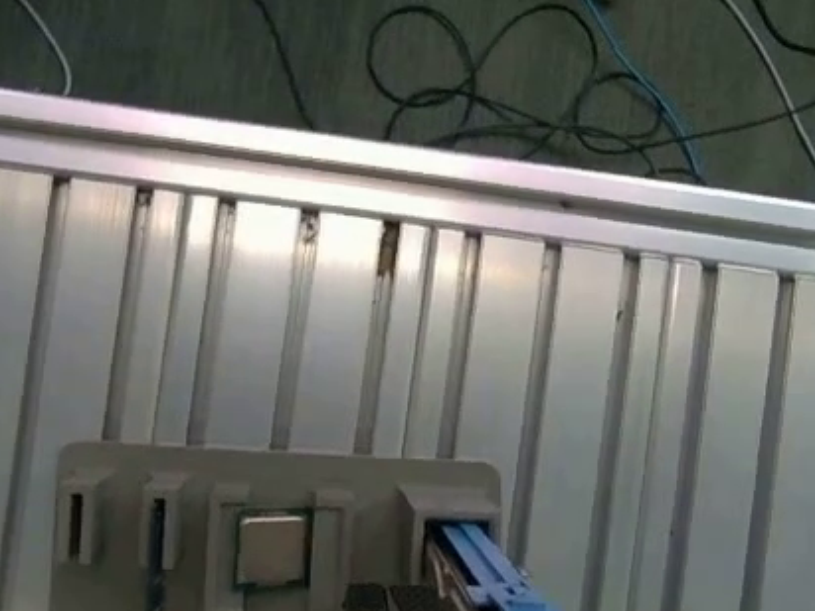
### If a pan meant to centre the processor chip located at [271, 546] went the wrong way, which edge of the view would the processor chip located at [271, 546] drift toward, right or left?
left

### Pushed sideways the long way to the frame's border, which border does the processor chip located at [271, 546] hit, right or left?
right

